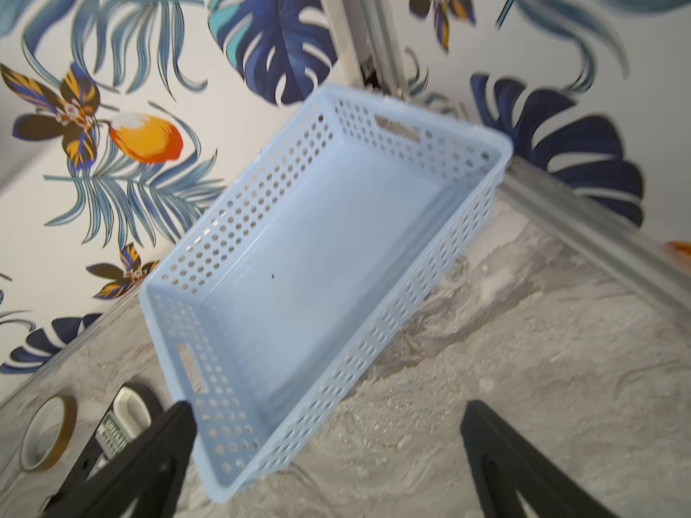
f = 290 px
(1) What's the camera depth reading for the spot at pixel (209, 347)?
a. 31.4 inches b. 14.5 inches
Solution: b
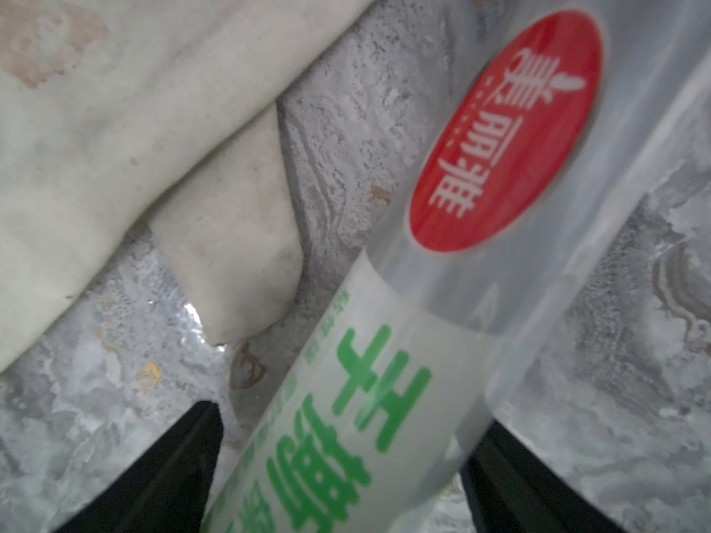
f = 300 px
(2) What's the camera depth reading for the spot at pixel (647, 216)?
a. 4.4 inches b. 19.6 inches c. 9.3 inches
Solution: a
